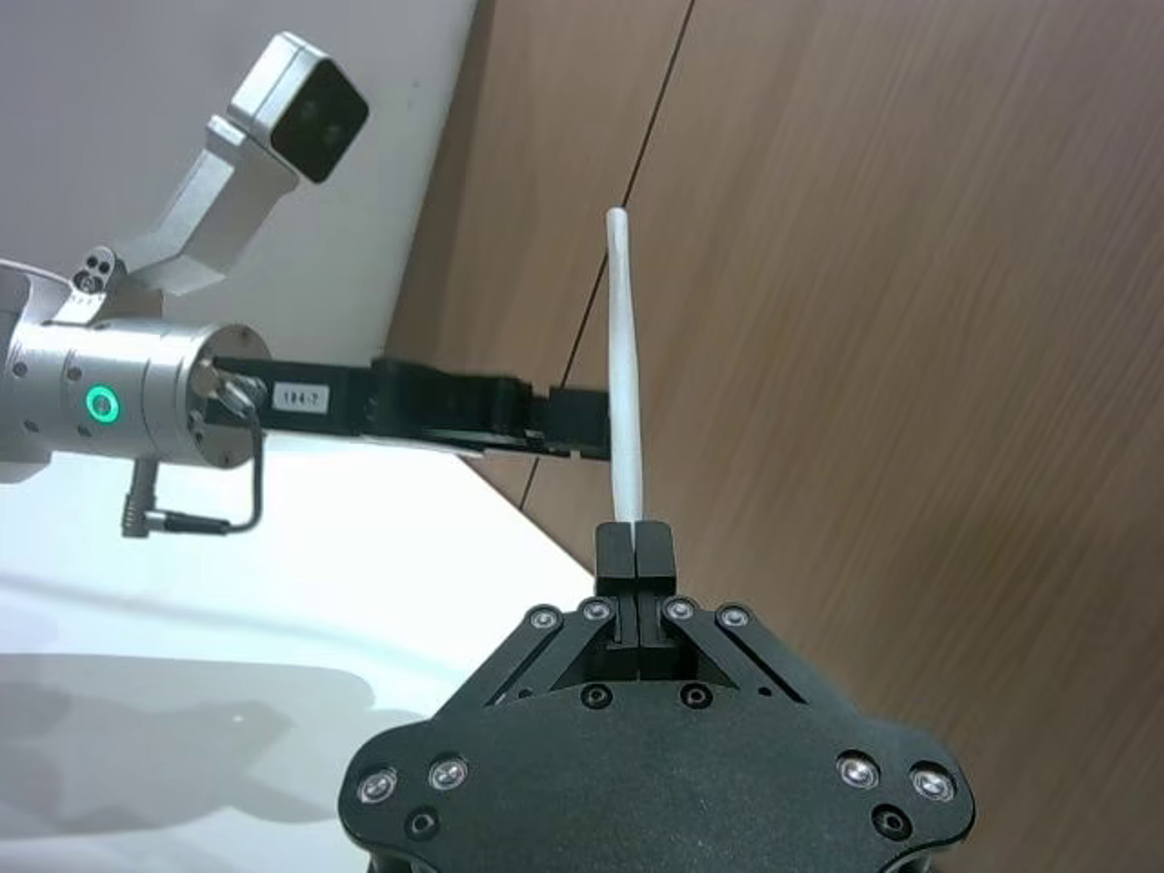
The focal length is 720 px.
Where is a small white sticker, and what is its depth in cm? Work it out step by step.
Pixel: (301, 395)
Edge pixels: (271, 396), (328, 400)
Span in pixels = √((328 − 271)² + (400 − 396)²) = 57 px
Physical span ≈ 2.2 cm
Distance = focal length × physical span ÷ span in pixels = 720 × 2.2 ÷ 57 = 27.8 cm
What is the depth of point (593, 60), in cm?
84.7
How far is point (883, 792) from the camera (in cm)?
10.1
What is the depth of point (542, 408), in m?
0.258
